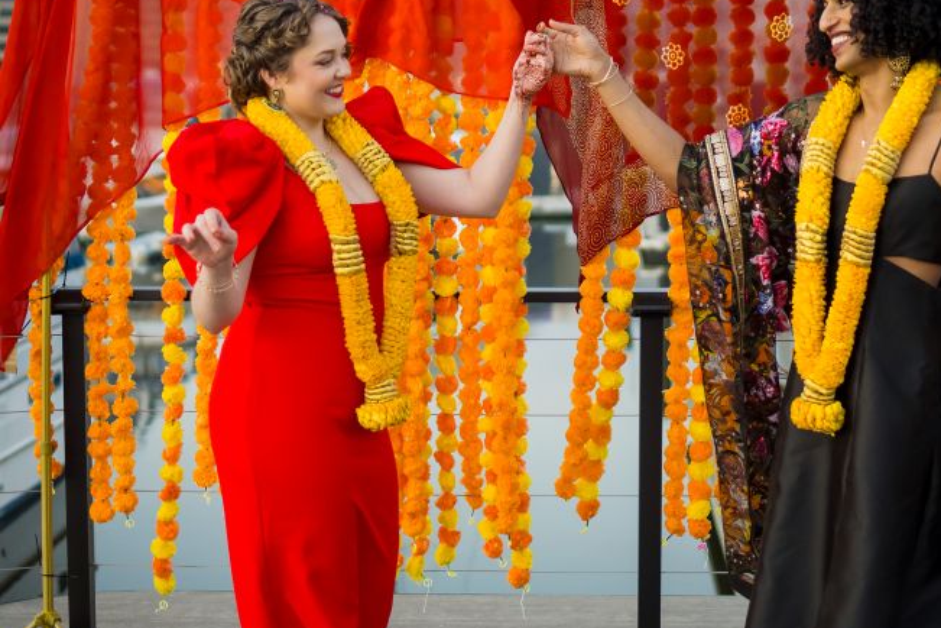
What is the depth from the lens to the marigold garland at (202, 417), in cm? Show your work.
Edge pixels: (207, 331), (204, 490)
True size across the line of sight ≈ 34.2 cm
Size in pixels = sqrt((207 - 204)^2 + (490 - 331)^2) = 159 px
Focal length ≈ 1500 px
Distance from the camera = focal length * true size / size in pixels = 1500 * 34.2 / 159 = 322.6 cm
